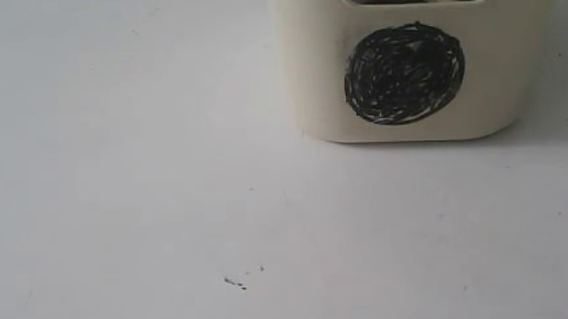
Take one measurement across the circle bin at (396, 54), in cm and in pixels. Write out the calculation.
Actual size ≈ 14.3 cm
Edges: (280, 55), (538, 55)
Size in the image = 538 - 280 = 258 px
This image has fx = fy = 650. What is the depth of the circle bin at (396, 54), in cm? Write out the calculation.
Depth = focal length * actual size / size in the image = 650 * 14.3 / 258 = 36.0 cm
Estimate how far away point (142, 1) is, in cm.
58.3
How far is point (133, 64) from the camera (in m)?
0.50
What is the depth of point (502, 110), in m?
0.38
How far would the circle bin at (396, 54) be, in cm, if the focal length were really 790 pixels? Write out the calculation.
Depth = focal length * actual size / size in the image = 790 * 14.3 / 258 = 43.8 cm
